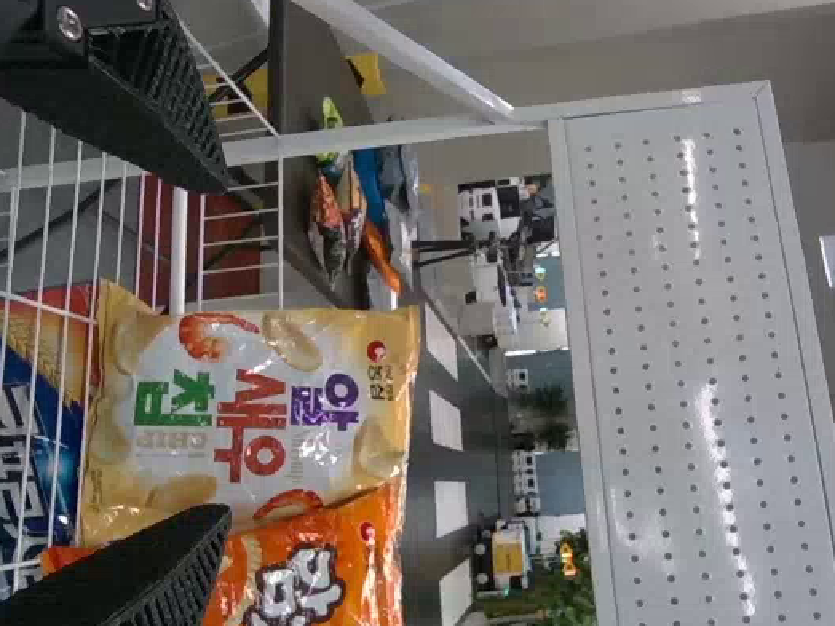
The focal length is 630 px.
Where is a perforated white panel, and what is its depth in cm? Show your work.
Position in the image: (711, 416)
Edges: (583, 446), (830, 404)
Apparent size = √((830 - 583)² + (446 - 404)²) = 251 px
Actual size ≈ 18.7 cm
Distance = focal length × actual size / apparent size = 630 × 18.7 / 251 = 46.9 cm
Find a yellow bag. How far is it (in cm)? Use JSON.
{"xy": [249, 406], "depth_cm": 45.5}
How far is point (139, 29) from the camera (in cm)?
11.5
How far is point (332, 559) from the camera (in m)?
0.446
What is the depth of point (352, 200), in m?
1.488
